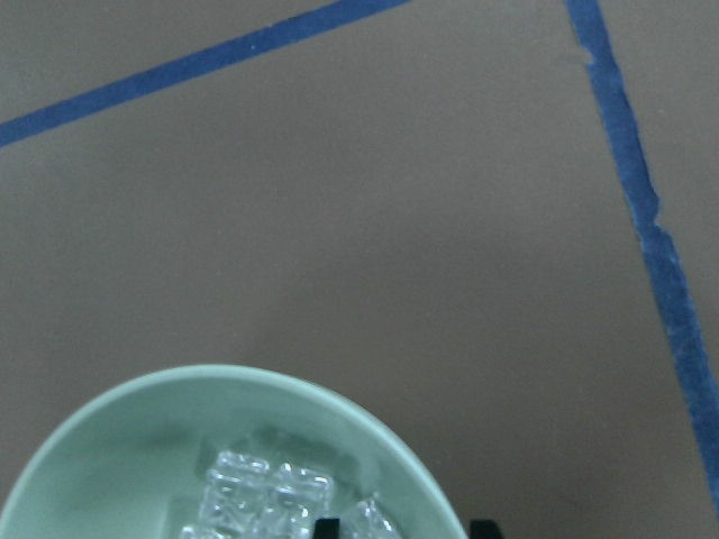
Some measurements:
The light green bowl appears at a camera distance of 16.1 cm.
